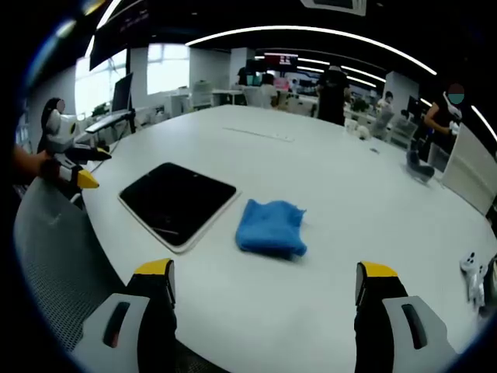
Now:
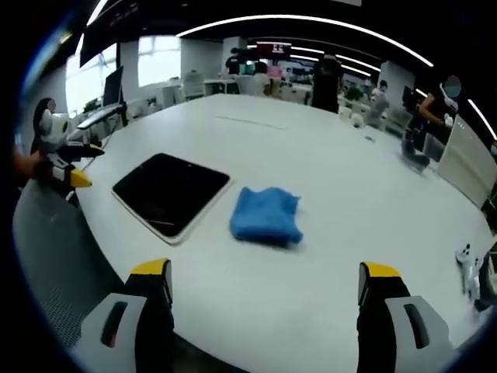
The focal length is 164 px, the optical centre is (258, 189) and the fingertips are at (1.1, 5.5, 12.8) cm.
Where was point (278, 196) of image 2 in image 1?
[283, 209]
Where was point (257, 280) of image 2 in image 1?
[260, 291]
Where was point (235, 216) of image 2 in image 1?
[241, 228]
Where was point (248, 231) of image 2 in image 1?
[253, 243]
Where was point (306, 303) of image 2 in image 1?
[307, 314]
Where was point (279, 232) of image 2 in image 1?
[284, 245]
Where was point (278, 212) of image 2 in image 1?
[283, 225]
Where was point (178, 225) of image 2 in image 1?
[184, 235]
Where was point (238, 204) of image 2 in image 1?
[243, 216]
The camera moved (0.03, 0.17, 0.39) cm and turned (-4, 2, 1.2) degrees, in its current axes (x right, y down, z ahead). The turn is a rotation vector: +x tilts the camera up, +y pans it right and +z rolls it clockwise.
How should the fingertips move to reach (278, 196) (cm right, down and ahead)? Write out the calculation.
In image 1: (283, 209)
Lens distortion: small
Corrected for the turn = (283, 209) rotated by (4, -2, -1.2) degrees = (277, 197)
Shift in x = 277 − 278 = -1 px, too small to triangulate
Depth by eye ≈ 23.8 cm
Right of the camera = (x − centre x) × depth ÷ focal length = (278 − 258) × 23.8 ÷ 164 = 2.9 cm
Down from the camera = (y − centre y) × depth ÷ focal length = (196 − 189) × 23.8 ÷ 164 = 1.0 cm
From the fingertips = (right, down, depth) − fingertips = (2.9, 1.0, 23.8) − (1.1, 5.5, 12.8) = (1.8, -4.5, 11.0) cm
Would closing now pinch that exact spot? no
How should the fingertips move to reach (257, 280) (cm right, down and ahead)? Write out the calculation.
In image 1: (260, 291)
Lens distortion: too large to triangulate
Depth by eye ≈ 16.3 cm
Right of the camera ≈ -0.1 cm
Down from the camera ≈ 10.2 cm
From the fingertips = (right, down, depth) − fingertips = (-0.1, 10.2, 16.3) − (1.1, 5.5, 12.8) = (-1.2, 4.7, 3.5) cm
Would closing now pinch that exact spot? no
